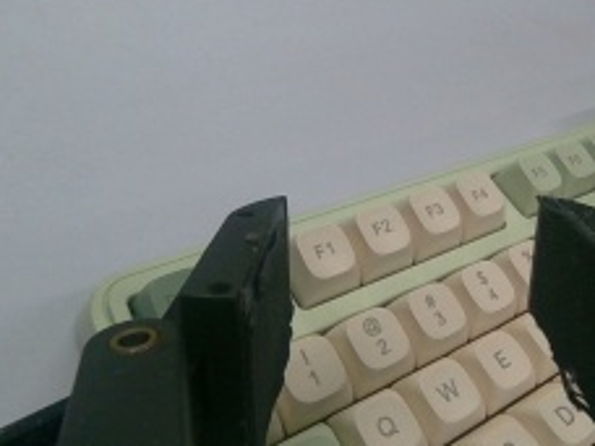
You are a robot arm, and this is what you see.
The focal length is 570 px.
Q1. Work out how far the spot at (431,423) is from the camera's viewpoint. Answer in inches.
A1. 5.0 in

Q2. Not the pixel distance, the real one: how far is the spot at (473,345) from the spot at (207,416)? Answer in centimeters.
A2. 8.6 cm

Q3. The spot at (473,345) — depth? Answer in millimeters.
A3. 141 mm

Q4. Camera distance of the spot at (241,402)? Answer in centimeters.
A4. 7.6 cm

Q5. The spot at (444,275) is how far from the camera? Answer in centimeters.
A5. 15.8 cm

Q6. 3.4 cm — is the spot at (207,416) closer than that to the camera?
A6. no

